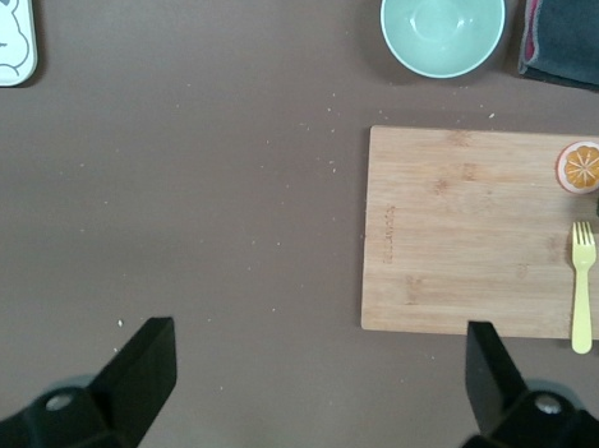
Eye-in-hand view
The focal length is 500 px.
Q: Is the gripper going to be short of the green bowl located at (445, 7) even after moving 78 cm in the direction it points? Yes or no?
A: no
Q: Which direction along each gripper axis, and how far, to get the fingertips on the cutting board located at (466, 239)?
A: The fingertips will meet the cutting board located at (466, 239) after a gripper-frame move of 13.6 cm to the right, 8.2 cm down and 38.1 cm forward.
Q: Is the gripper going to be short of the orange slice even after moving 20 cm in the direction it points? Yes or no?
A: yes
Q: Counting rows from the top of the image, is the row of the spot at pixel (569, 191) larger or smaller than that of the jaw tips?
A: The row number is smaller for the spot at pixel (569, 191).
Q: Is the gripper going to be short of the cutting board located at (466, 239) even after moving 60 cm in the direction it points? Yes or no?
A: no
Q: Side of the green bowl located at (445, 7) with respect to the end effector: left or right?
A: Right, that's it.
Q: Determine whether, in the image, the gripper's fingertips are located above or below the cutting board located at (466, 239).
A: In the image, the gripper's fingertips are below the cutting board located at (466, 239).
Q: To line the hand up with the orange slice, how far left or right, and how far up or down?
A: Jog 25.7 cm to the right and 0.2 cm up.
